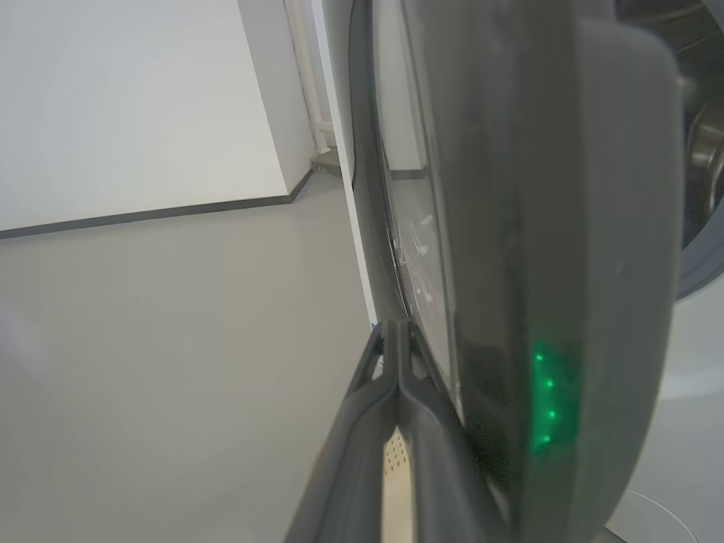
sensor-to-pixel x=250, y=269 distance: 46.2 inches
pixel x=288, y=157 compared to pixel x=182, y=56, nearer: Pixel x=182, y=56
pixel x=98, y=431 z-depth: 26.8 inches
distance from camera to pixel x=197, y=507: 20.9 inches
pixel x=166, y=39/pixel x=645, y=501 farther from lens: Pixel x=166, y=39
